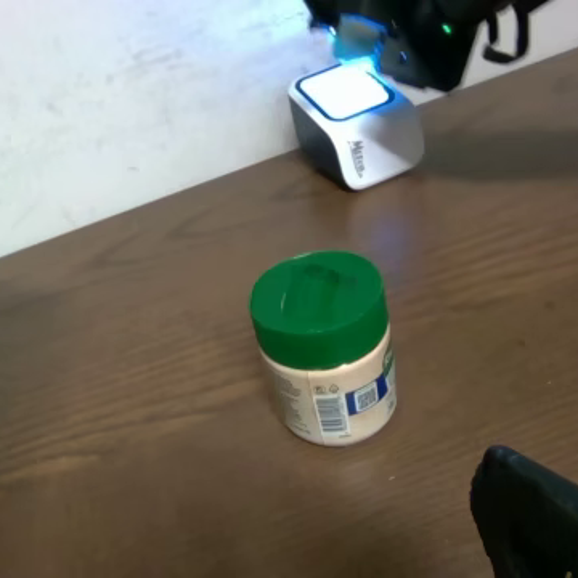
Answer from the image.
Operator: You're trying to reach the jar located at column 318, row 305. Move left or right?
Robot: right
Operator: For alignment with the barcode located at column 333, row 418, would you move the gripper left or right?
Robot: right
Operator: Along the approach axis only, how far from the fingertips to the barcode located at column 333, row 418?
Robot: 13.7 cm
Operator: What advance is still needed to bring the fingertips level with the jar?
Robot: 14.8 cm
